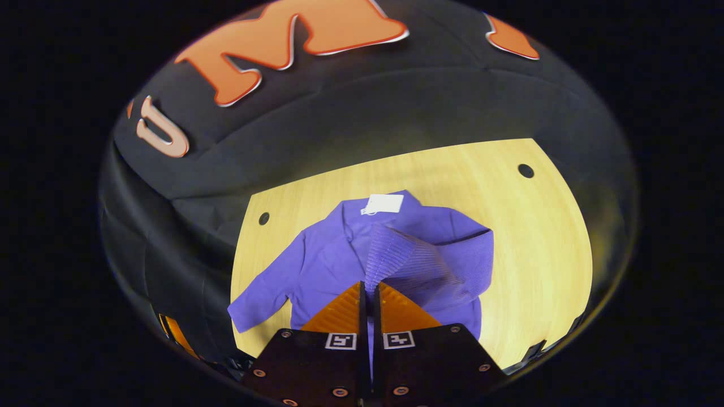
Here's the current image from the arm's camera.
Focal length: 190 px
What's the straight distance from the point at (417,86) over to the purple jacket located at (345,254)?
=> around 42.1 cm
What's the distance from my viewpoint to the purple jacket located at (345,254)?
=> around 39.3 cm
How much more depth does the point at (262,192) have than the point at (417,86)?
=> around 39.7 cm
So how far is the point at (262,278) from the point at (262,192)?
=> around 39.0 cm
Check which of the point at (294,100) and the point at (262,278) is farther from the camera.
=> the point at (262,278)
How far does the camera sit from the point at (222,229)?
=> around 69.7 cm
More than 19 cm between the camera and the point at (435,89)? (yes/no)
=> yes
